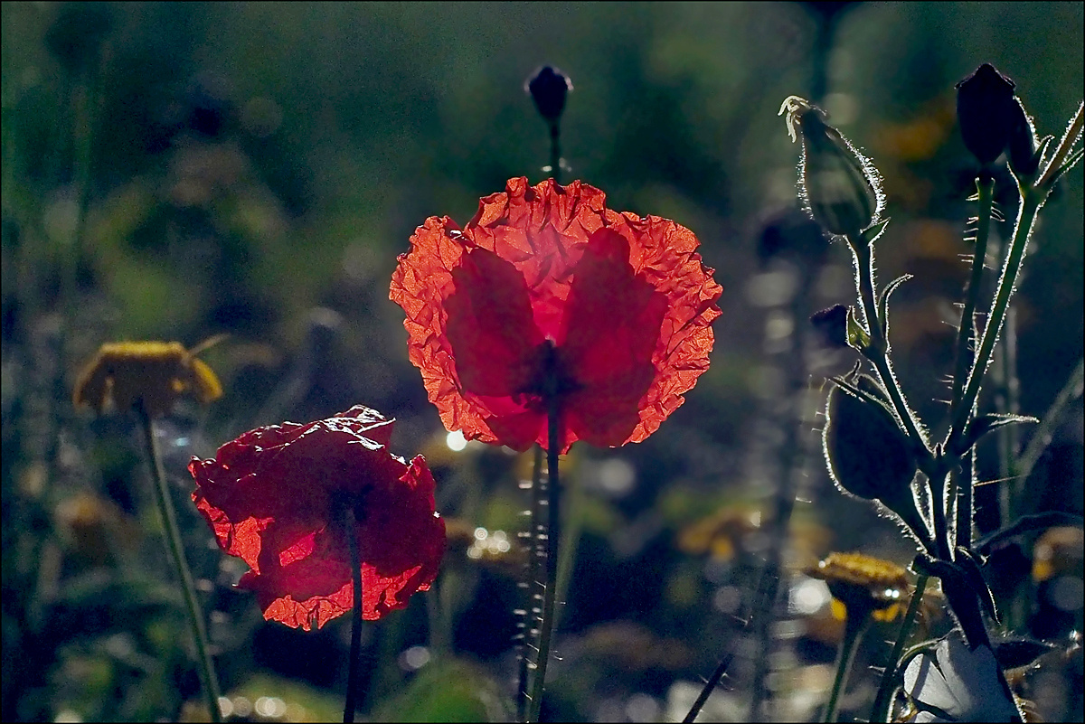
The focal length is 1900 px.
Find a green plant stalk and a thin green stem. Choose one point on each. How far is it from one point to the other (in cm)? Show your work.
Green plant stalk: at (895, 390), depth ≈ 27.9 cm
Thin green stem: at (995, 314), depth ≈ 27.7 cm
Offset across the image ≈ 1.8 cm
Depth offset = 27.9 - 27.7 = 0.2 cm
Straight-line distance = √(offset across the image² + depth offset²) = √(1.8² + 0.2²) = 1.8 cm
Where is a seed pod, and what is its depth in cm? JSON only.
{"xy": [869, 450], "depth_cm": 27.8}
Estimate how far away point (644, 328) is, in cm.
29.0
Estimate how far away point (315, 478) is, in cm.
28.7
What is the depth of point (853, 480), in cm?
27.9
